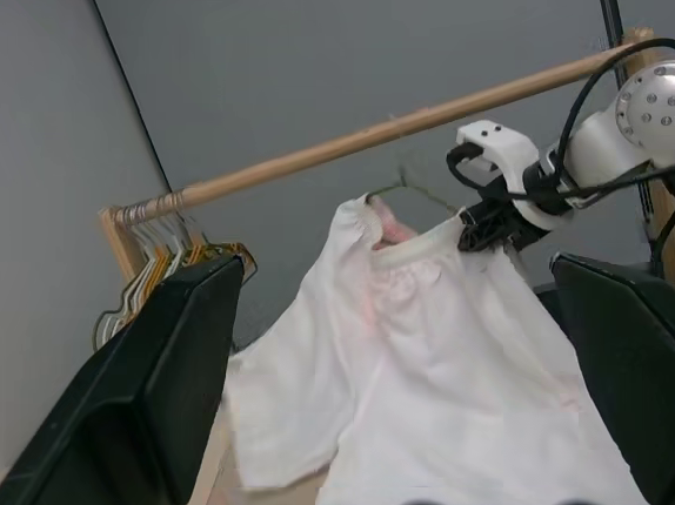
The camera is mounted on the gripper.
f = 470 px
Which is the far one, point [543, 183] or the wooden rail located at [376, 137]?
I'd go with the wooden rail located at [376, 137].
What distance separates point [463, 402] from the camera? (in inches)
Close to 17 inches.
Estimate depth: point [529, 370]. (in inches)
About 17 inches from the camera.
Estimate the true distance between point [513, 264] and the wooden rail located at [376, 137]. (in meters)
About 0.26 meters.
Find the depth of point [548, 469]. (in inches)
Point [548, 469] sits about 14 inches away.
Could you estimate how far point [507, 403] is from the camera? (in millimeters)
Approximately 426 millimeters.
